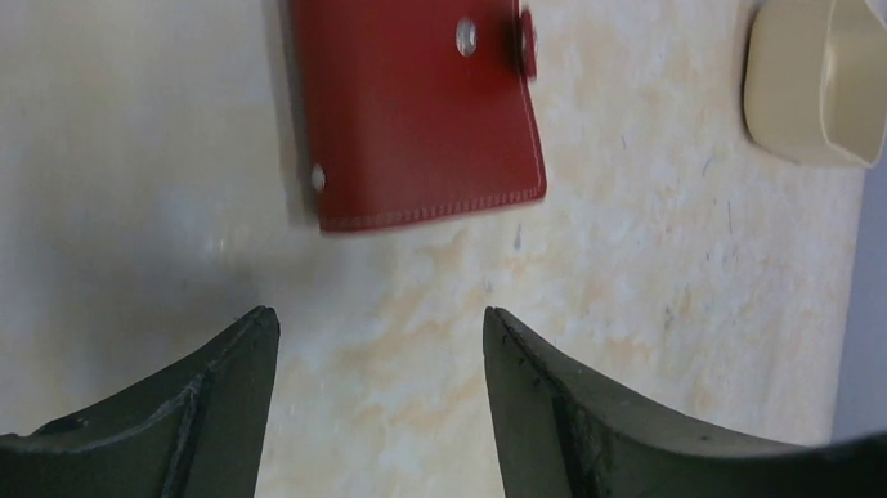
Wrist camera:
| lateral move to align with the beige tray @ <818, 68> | Right by 25 centimetres. |
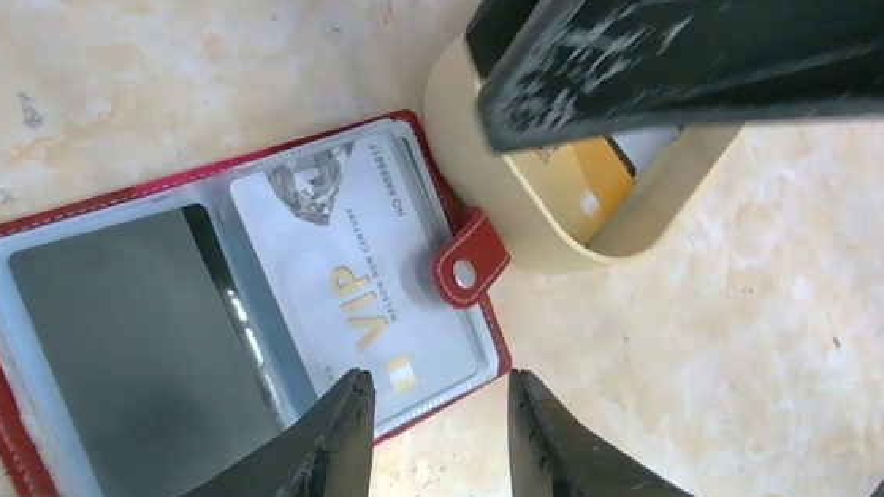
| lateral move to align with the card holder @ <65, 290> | Left by 10 centimetres. |
